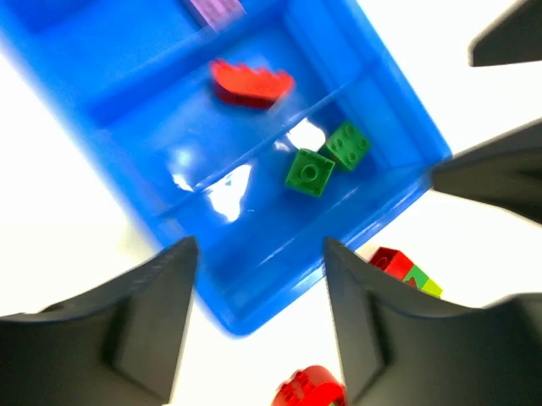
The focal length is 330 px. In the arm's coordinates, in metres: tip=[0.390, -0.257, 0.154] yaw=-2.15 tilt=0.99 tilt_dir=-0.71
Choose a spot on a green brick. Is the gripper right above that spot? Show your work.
Green brick: pixel (311, 169)
Spot straight below the gripper: (234, 241)
Error right in the image ≈ 0.060 m
Error up in the image ≈ 0.058 m
Image right, in the arm's axes = (cos(yaw), sin(yaw)) = (cos(-2.15), sin(-2.15)) = (-0.547, -0.837)
Image up, in the arm's axes = (-sin(yaw), cos(yaw)) = (0.837, -0.547)
Move = error right × image right + error up × image up = 0.060 × (-0.547, -0.837) + 0.058 × (0.837, -0.547) = (0.016, -0.082) m
New position = tip + move = (0.390, -0.257) + (0.016, -0.082) = (0.406, -0.339) m
Distance to move = √(0.016² + (-0.082)²) = 0.084 m
Lined up (within 0.02 m)? 0.084 ≥ 0.02, so no
